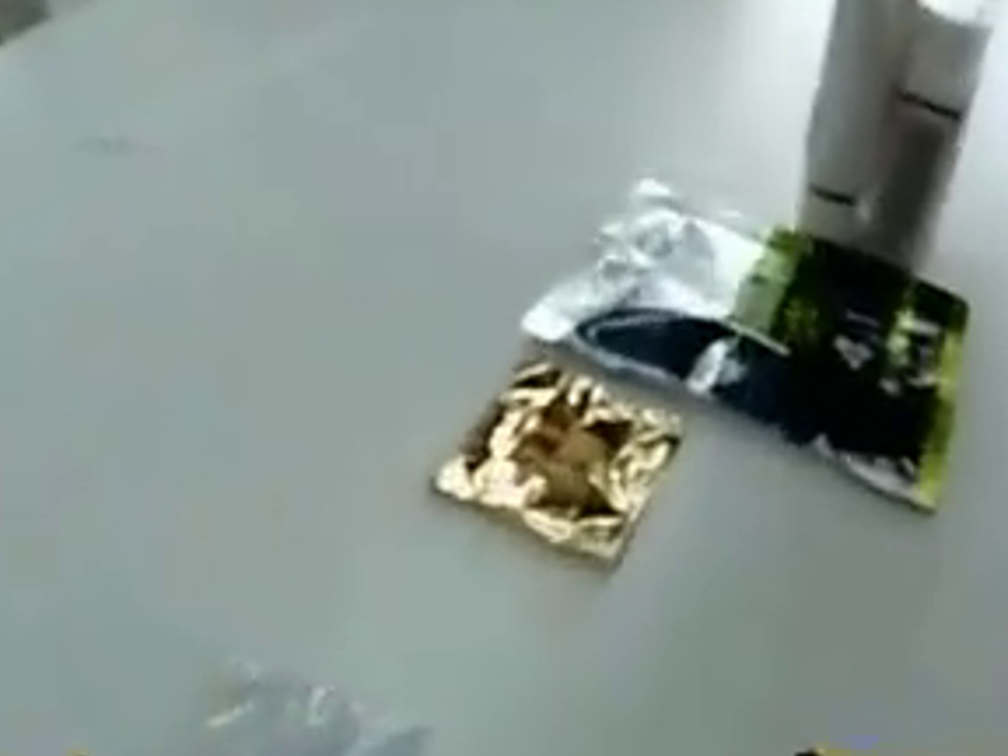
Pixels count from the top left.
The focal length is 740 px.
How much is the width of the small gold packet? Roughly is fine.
approximately 0.06 meters
